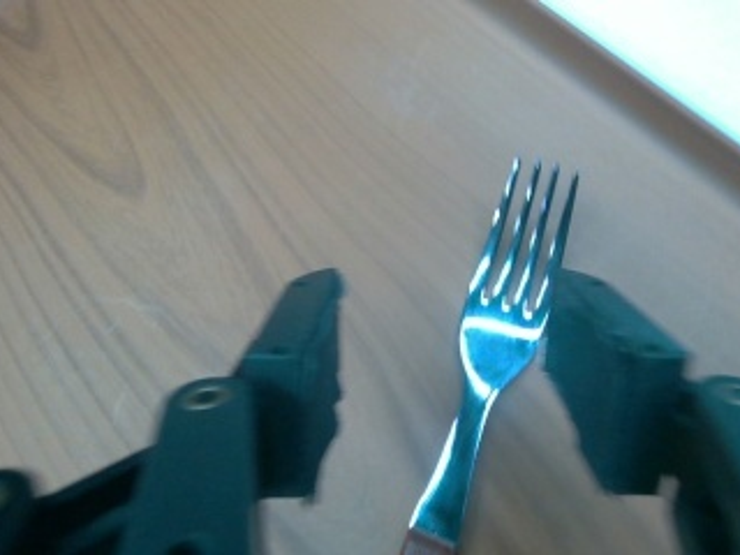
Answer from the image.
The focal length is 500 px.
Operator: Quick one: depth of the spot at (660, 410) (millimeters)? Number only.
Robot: 69
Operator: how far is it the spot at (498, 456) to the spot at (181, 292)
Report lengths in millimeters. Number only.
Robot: 115
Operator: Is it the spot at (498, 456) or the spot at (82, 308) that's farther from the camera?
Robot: spot at (82, 308)
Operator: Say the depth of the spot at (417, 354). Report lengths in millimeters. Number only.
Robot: 151
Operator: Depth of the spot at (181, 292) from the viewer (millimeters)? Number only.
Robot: 174
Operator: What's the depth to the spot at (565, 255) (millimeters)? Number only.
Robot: 151
